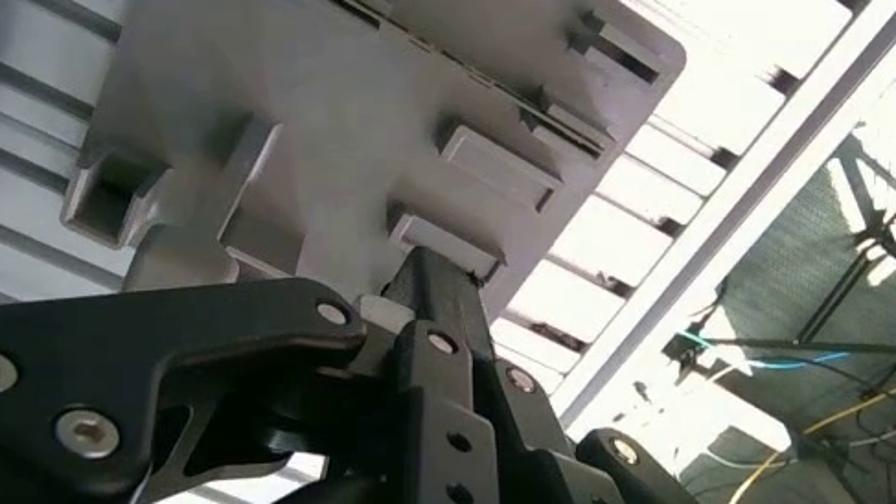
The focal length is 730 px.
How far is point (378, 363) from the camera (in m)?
0.120
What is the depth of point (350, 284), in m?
0.369
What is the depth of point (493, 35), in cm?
30.6
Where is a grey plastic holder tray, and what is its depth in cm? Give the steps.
Pixel: (453, 87)
Endpoints: (123, 32), (622, 145)
Size in the image = sqrt((622 - 123)**2 + (145 - 32)**2) = 512 px
Physical size ~ 21.8 cm
Distance = focal length * physical size / size in the image = 730 * 21.8 / 512 = 31.1 cm
